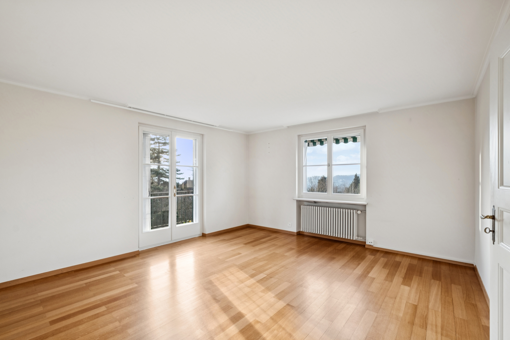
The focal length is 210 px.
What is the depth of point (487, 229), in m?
1.16
